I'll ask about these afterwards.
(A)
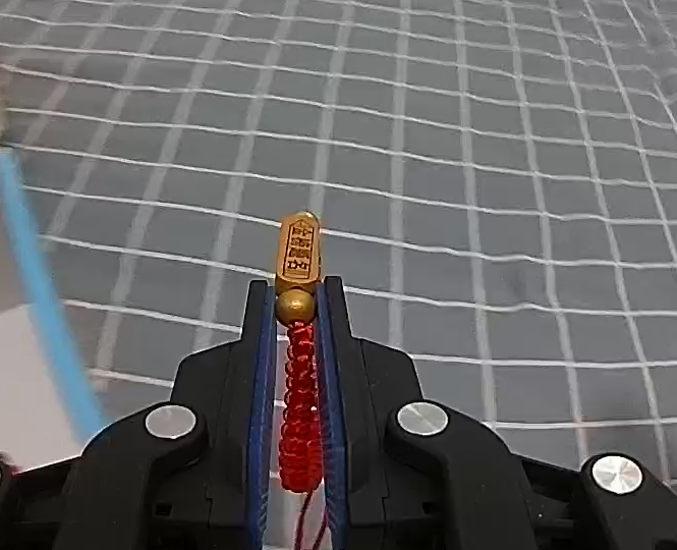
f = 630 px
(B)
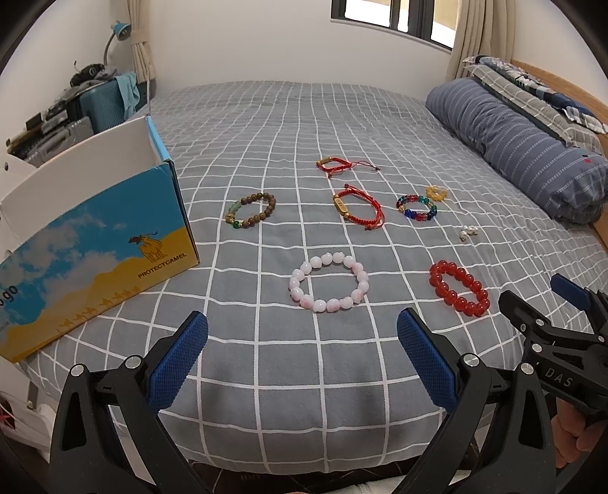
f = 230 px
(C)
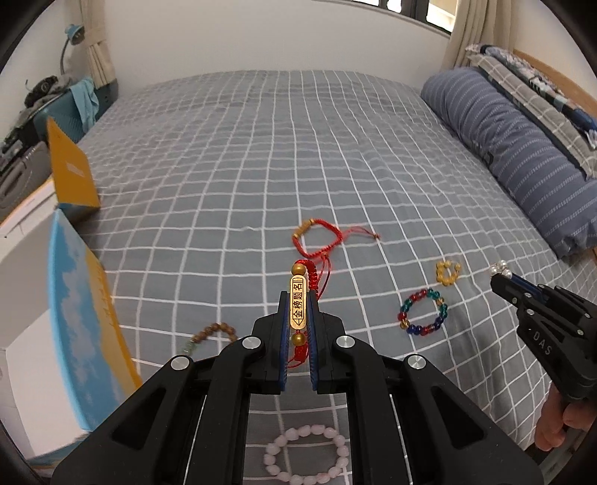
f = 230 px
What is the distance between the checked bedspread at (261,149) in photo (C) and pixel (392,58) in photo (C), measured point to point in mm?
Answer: distance from the checked bedspread at (261,149) in photo (C) to pixel (392,58) in photo (C) is roughly 900 mm
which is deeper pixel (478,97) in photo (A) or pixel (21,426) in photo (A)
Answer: Between pixel (478,97) in photo (A) and pixel (21,426) in photo (A), the more distant from the lens is pixel (478,97) in photo (A).
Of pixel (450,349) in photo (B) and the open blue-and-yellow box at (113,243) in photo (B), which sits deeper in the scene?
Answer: Checking pixel (450,349) in photo (B) against the open blue-and-yellow box at (113,243) in photo (B), the farther from the camera turns out to be the open blue-and-yellow box at (113,243) in photo (B).
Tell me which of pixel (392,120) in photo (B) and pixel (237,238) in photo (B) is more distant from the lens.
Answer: Comparing pixel (392,120) in photo (B) with pixel (237,238) in photo (B), the object at greater depth is pixel (392,120) in photo (B).
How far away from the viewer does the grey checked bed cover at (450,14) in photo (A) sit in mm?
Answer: Along the camera's viewing axis, the grey checked bed cover at (450,14) in photo (A) is 524 mm out.
